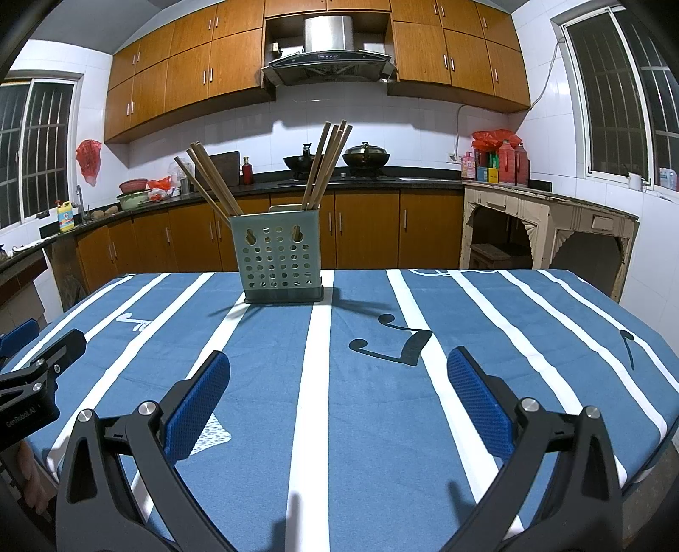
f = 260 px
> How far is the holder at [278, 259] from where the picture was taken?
Its depth is about 1.3 feet.
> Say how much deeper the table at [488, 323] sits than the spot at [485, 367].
That's about 0.3 feet.
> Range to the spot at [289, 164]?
Around 5.2 feet.
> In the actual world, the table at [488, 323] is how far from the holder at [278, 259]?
roughly 1.1 feet
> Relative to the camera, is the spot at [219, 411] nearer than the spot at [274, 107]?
Yes
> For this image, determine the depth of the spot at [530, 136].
About 4.7 feet from the camera.
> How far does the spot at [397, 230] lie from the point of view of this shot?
Its depth is about 5.0 feet.
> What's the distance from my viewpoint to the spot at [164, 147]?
I'd estimate 5.9 feet.
